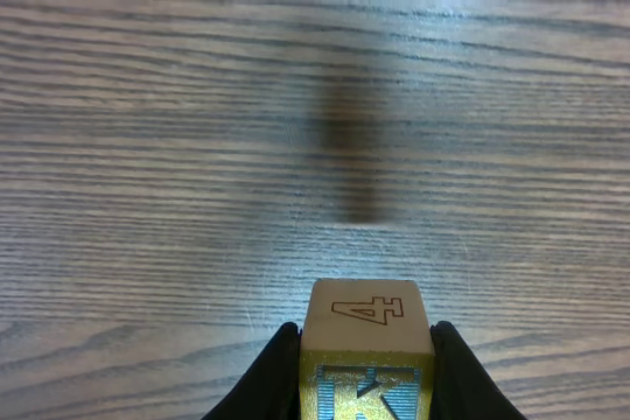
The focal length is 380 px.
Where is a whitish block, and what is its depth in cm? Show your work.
Pixel: (366, 345)
Edge pixels: (301, 350), (433, 350)
Size in the image = 433 - 301 = 132 px
Actual size ≈ 2.8 cm
Distance from the camera = focal length × actual size / size in the image = 380 × 2.8 / 132 = 8.1 cm
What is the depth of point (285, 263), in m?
0.155
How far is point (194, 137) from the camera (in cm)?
13.8
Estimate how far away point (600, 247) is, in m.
0.155
